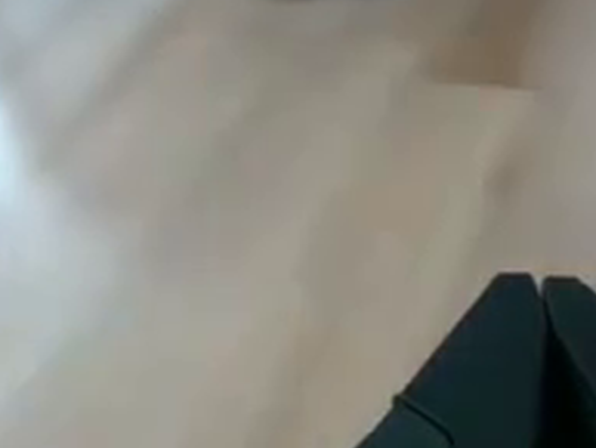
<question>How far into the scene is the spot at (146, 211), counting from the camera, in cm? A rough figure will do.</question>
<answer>30 cm</answer>
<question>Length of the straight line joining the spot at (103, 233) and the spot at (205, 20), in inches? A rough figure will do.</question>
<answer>5 in</answer>
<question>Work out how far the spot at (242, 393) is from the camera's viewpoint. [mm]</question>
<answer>239 mm</answer>
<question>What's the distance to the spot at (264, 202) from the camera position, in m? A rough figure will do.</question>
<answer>0.29 m</answer>
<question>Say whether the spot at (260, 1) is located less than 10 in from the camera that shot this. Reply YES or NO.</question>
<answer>NO</answer>
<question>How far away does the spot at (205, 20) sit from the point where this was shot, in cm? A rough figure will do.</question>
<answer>38 cm</answer>
